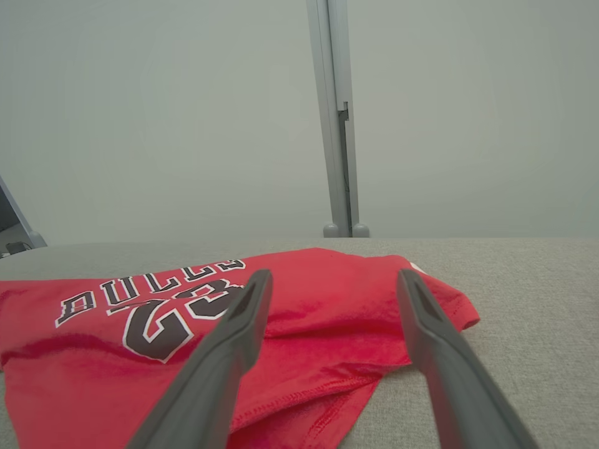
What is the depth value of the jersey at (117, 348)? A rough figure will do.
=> Estimated at 22cm.
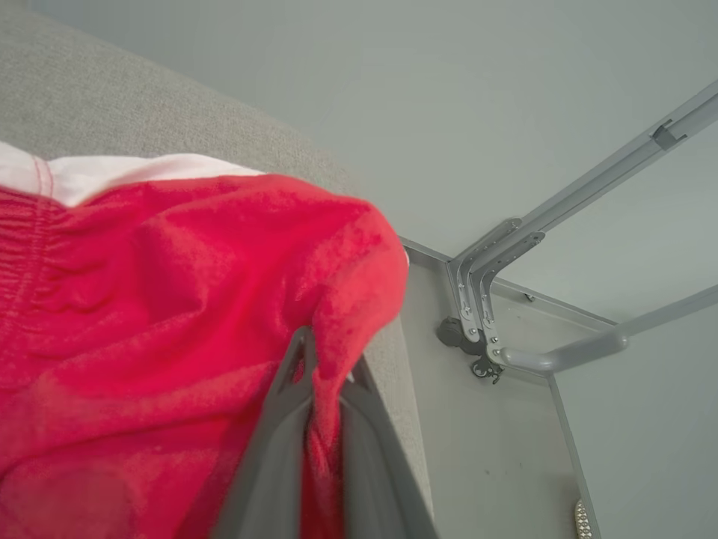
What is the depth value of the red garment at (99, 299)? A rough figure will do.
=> Estimated at 11cm.
